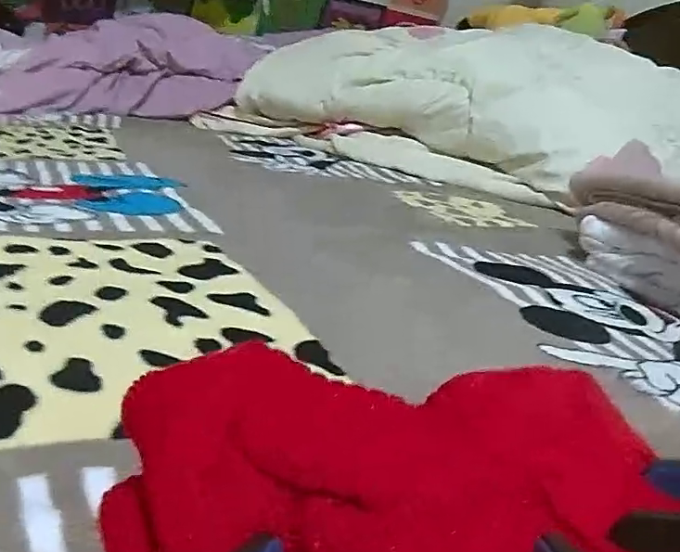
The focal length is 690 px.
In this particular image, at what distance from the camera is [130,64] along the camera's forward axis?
1.161m

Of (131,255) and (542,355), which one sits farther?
(131,255)

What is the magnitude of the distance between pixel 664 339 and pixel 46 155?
0.678 m

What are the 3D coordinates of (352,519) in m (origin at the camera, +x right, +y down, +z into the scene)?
(0.002, 0.054, 0.146)

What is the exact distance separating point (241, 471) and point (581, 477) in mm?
92

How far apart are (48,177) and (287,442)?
1.897ft

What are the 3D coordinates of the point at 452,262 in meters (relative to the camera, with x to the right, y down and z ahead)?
(0.091, -0.012, 0.558)

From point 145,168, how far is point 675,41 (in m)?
1.245

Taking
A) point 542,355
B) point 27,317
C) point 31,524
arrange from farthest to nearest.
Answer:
1. point 542,355
2. point 27,317
3. point 31,524

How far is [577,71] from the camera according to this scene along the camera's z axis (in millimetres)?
1009

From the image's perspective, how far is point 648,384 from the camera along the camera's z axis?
1.274 feet

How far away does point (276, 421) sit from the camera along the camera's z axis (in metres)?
0.170

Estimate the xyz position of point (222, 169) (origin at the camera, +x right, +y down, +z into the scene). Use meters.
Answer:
(-0.137, -0.126, 0.791)

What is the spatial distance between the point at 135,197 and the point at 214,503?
0.490m

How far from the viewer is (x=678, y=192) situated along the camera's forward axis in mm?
534

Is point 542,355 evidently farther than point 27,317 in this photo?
Yes

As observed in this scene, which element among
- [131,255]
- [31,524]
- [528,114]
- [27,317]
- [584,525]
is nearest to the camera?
[584,525]

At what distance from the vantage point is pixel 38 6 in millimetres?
1386

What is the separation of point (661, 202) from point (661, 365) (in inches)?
7.69

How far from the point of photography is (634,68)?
1054mm

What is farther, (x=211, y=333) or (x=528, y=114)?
(x=528, y=114)

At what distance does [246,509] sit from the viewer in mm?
151

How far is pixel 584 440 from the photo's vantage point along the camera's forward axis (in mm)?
192
